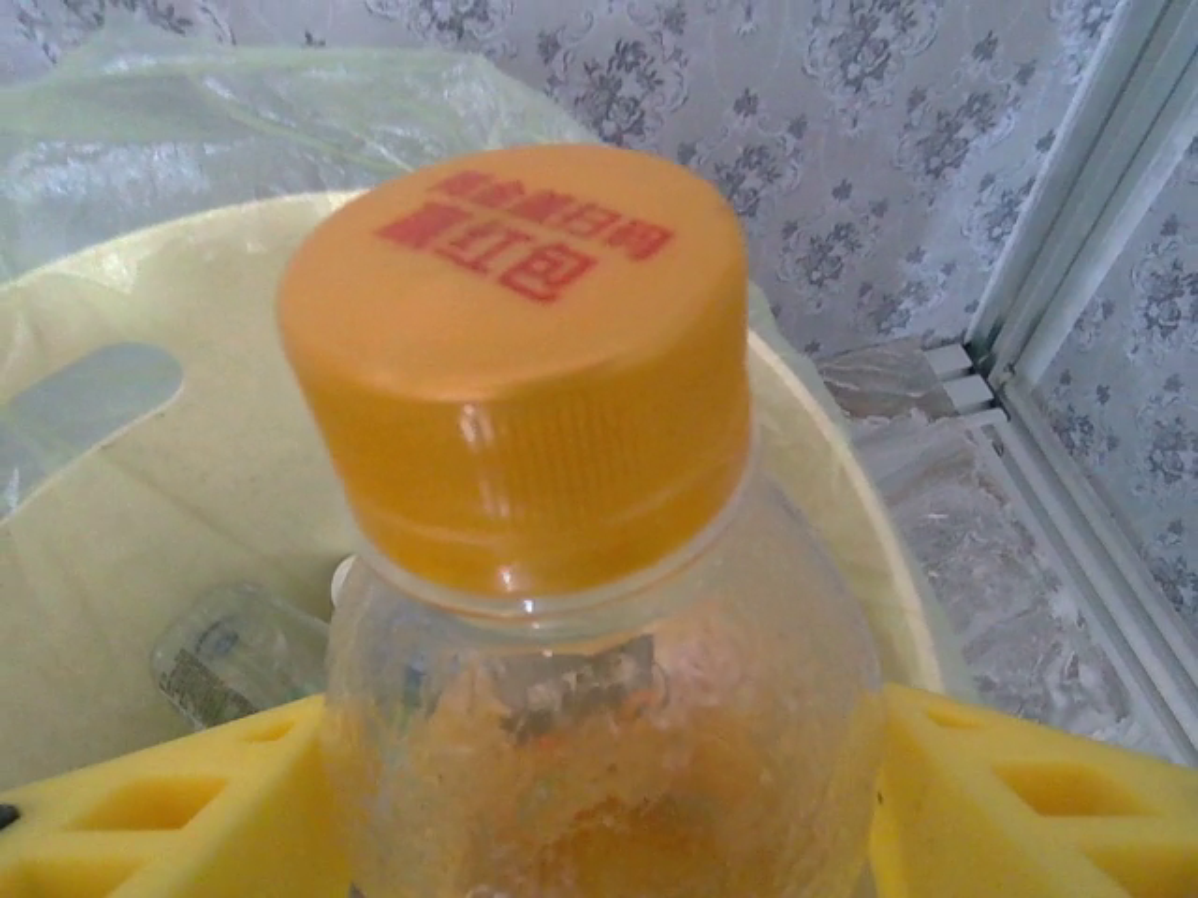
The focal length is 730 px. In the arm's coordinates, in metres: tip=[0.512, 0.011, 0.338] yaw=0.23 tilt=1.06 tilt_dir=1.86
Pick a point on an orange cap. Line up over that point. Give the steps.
Orange cap: pixel (515, 356)
Spot straight below the gripper: (609, 726)
Error right in the image: about 0.001 m
Error up in the image: about 0.011 m
Image right, in the arm's axes = (cos(yaw), sin(yaw)) = (cos(0.23), sin(0.23)) = (0.974, 0.228)
Image up, in the arm's axes = (-sin(yaw), cos(yaw)) = (-0.228, 0.974)
Move = error right * image right + error up * image up = 0.001 * (0.974, 0.228) + 0.011 * (-0.228, 0.974) = (-0.002, 0.011) m
New position = tip + move = (0.512, 0.011) + (-0.002, 0.011) = (0.510, 0.022) m
Length of the move = sqrt((-0.002)^2 + 0.011^2) = 0.011 m
Lined up before moving (within 0.02 m)? 0.011 < 0.02, so yes
